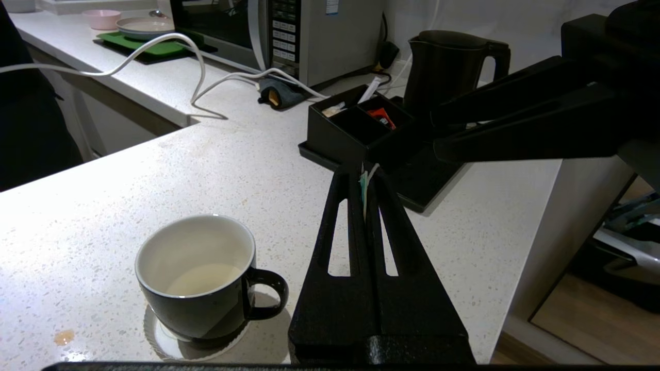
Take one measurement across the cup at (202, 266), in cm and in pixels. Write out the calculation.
Real span: about 11.2 cm
Endpoints: (176, 221), (239, 332)
Span in the image = sqrt((239 - 176)^2 + (332 - 221)^2) = 128 px
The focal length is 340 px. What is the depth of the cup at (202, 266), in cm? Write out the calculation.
Depth = focal length * real span / span in the image = 340 * 11.2 / 128 = 29.7 cm
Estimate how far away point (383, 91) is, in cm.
87.0
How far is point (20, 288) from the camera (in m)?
0.33
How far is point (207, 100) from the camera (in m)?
0.73
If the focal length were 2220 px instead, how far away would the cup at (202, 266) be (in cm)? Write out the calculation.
Depth = focal length * real span / span in the image = 2220 * 11.2 / 128 = 194.2 cm
